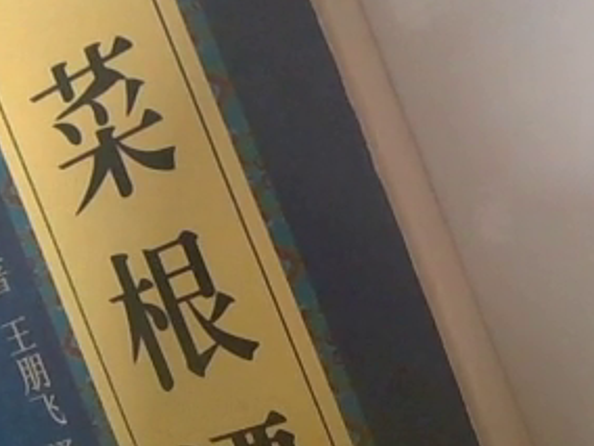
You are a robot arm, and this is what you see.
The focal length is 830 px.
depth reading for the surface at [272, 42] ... 8.3 cm
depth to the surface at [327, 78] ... 8.1 cm
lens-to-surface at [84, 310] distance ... 9.8 cm
